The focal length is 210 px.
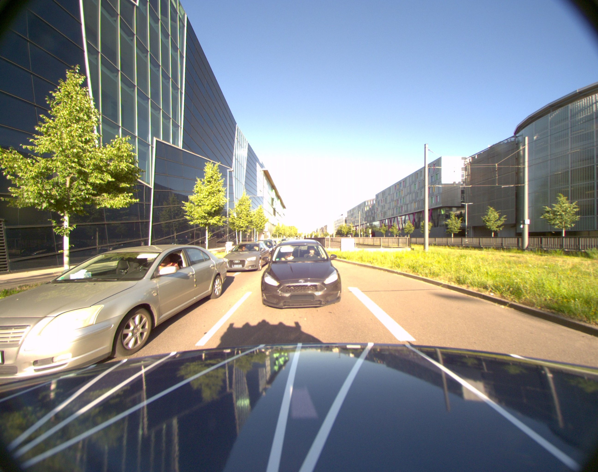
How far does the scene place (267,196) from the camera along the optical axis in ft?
244

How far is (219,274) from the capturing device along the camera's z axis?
18.9ft

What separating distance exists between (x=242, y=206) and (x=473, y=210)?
62296mm

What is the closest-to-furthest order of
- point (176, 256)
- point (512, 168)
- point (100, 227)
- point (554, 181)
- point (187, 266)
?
point (176, 256) → point (187, 266) → point (100, 227) → point (554, 181) → point (512, 168)

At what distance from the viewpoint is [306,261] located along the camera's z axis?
6.41m

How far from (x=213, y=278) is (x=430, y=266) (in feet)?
29.6

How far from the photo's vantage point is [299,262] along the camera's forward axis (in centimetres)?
719

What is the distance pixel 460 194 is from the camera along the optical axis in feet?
224

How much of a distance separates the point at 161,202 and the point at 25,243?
9.44m

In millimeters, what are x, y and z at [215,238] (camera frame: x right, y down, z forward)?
(-11761, -36, 29310)

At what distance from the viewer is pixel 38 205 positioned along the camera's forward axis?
5942 millimetres

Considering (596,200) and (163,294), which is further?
(596,200)

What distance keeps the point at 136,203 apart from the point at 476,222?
71.8 meters

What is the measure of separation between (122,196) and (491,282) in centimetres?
1230

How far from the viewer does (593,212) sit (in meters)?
32.7

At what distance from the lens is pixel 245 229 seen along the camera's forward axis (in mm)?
25572

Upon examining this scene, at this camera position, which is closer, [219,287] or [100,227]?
[219,287]

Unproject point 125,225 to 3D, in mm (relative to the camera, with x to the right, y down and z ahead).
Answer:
(-11818, -892, 14186)

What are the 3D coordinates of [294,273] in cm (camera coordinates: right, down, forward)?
(-14, 78, 466)

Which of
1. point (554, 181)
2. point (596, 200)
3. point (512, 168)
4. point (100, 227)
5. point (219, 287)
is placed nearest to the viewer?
point (219, 287)

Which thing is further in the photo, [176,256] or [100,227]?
[100,227]

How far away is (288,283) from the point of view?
168 inches

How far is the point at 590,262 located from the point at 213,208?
23829 millimetres
